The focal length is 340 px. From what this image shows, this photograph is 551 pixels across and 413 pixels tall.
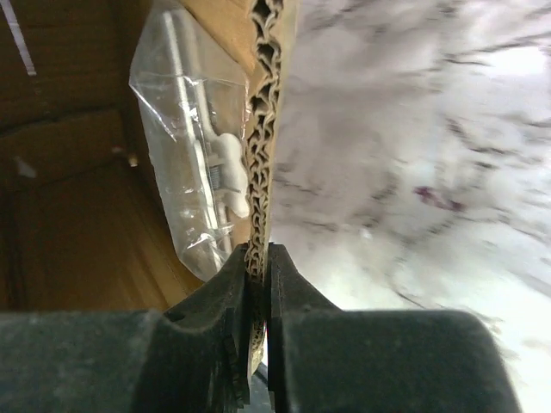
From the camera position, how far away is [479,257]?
0.155m

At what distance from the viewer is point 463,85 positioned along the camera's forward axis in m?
0.146

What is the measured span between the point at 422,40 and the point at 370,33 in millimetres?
30

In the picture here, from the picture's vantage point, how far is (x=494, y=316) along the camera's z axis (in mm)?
155

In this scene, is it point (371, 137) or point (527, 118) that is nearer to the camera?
point (527, 118)

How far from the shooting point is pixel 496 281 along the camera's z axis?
0.151 m

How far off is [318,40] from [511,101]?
0.376 feet

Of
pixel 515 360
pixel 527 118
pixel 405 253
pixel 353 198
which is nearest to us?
pixel 527 118

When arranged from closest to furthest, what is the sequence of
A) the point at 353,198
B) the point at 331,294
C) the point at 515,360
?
the point at 515,360
the point at 353,198
the point at 331,294

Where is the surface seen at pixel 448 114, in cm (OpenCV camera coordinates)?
(7.8, -4.3, 15.4)

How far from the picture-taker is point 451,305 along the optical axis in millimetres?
171

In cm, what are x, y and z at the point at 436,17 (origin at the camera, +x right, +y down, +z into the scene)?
(7.1, -8.6, 15.0)

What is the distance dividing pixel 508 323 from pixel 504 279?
2.1 cm

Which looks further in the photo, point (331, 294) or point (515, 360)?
point (331, 294)

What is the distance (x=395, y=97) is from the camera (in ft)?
0.565

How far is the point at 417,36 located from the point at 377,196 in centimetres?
8.3

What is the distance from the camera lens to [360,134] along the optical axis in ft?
0.635

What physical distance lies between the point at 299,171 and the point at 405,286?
103 mm

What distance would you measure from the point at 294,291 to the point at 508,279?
112 millimetres

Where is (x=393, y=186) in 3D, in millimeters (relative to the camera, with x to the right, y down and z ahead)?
(63, -12, 183)

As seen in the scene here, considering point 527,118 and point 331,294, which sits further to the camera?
point 331,294

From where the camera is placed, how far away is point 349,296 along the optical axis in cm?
22.5

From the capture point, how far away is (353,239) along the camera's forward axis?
0.700ft
